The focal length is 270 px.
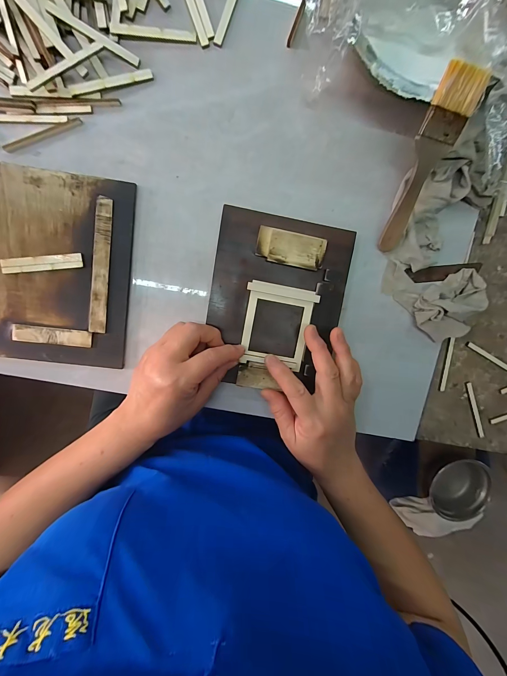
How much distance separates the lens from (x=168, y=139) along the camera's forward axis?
0.923ft

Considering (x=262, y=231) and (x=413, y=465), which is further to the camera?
(x=413, y=465)

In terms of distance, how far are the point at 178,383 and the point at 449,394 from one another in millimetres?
342

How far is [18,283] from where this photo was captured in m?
0.28

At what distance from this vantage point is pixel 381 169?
0.29 metres

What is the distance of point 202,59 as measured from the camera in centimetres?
27.4

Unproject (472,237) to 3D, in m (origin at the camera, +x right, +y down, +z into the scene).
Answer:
(0.260, -0.120, 0.324)

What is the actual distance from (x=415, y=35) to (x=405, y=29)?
1.1cm

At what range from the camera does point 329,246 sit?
30.2cm

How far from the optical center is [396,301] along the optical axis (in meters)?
0.32

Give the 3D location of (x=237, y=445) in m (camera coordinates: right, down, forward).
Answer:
(-0.018, 0.123, 0.311)

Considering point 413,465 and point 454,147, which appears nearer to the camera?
point 454,147

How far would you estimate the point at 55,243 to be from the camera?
28.1cm

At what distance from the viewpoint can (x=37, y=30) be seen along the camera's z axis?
0.807 feet

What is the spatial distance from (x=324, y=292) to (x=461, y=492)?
79.7cm

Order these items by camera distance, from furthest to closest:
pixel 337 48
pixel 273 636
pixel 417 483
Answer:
pixel 417 483, pixel 337 48, pixel 273 636

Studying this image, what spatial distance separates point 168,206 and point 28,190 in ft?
0.45

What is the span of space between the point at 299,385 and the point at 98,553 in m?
0.20

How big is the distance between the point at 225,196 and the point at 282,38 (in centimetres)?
16.0

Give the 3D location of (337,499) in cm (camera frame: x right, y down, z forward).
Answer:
(9.3, 17.9, 30.3)

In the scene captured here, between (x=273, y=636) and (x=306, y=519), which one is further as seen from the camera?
(x=306, y=519)

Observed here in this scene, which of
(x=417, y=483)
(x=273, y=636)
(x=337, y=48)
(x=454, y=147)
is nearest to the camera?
(x=273, y=636)

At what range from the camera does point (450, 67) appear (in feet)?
0.72
